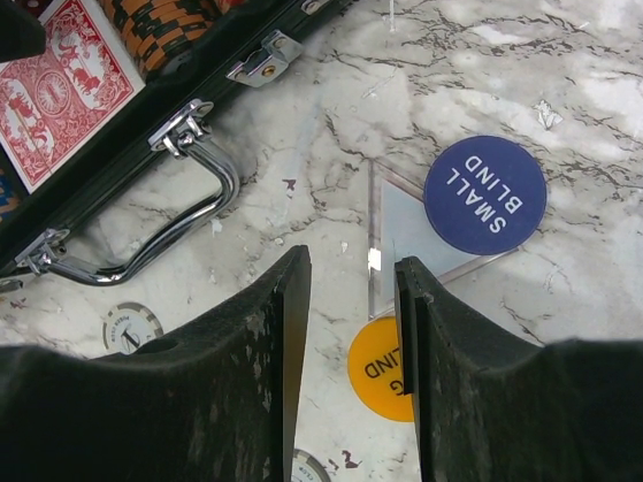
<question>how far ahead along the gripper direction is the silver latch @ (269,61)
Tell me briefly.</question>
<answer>Something like 7.3 cm.</answer>
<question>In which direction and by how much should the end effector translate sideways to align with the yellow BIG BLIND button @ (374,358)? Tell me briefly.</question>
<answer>Estimate: 0.7 cm to the right.</answer>
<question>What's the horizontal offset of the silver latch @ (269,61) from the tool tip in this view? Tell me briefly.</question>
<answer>About 3.3 cm to the left.</answer>
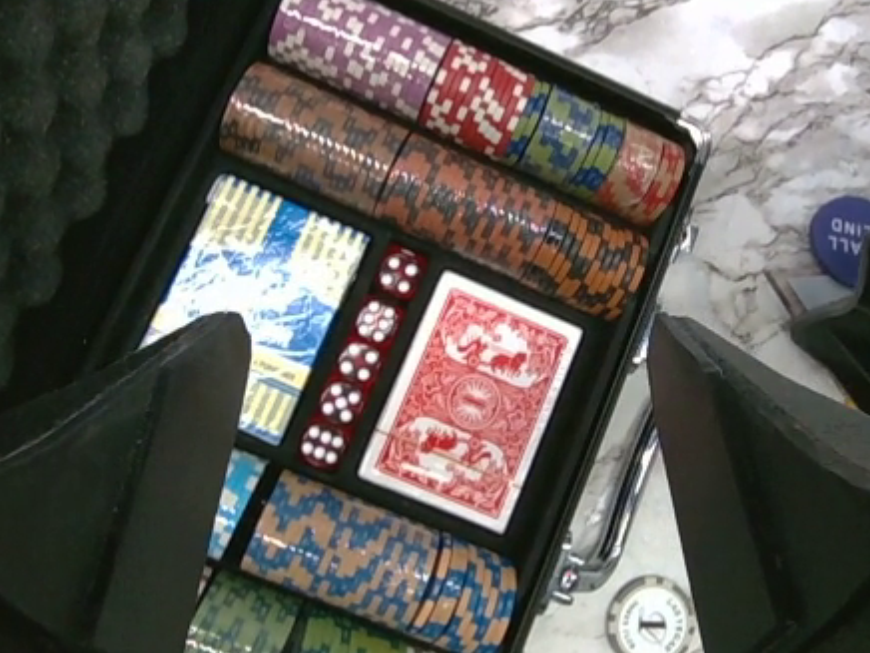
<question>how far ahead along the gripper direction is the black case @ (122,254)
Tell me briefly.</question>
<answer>Something like 10.4 cm.</answer>
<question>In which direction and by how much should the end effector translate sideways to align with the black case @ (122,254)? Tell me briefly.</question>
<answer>Estimate: 13.0 cm to the left.</answer>
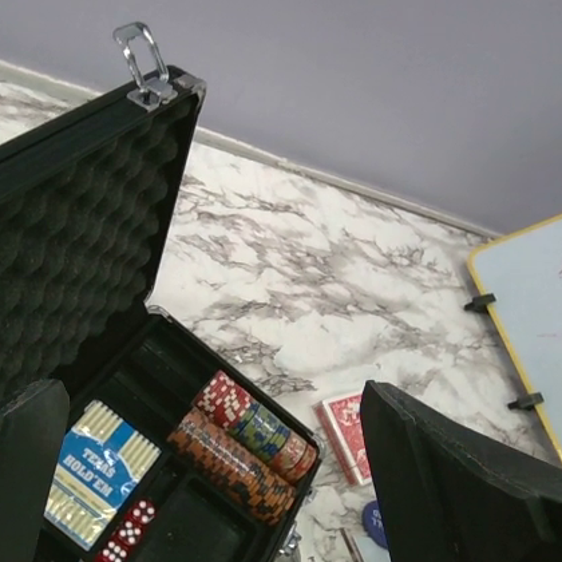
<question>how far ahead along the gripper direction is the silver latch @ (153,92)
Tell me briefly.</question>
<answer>Something like 19.0 cm.</answer>
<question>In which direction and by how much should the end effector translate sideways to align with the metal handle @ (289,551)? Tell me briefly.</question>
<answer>Estimate: 5.0 cm to the right.</answer>
